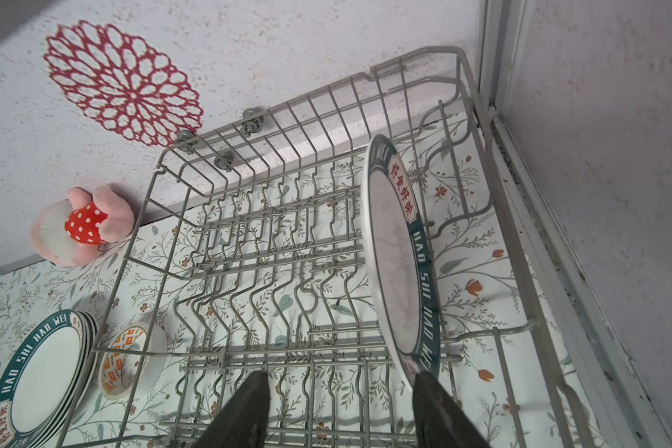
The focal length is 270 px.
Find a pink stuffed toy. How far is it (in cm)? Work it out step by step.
Pixel: (78, 224)
Endpoints: (41, 255), (119, 196)
Apparent span = √((119 − 41)² + (255 − 196)²) = 98 px
Real span ≈ 17.3 cm
Distance from the camera = focal length × real span ÷ apparent span = 270 × 17.3 ÷ 98 = 47.7 cm
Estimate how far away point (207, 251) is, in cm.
41.3
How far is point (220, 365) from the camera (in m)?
0.316
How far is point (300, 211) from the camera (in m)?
0.384
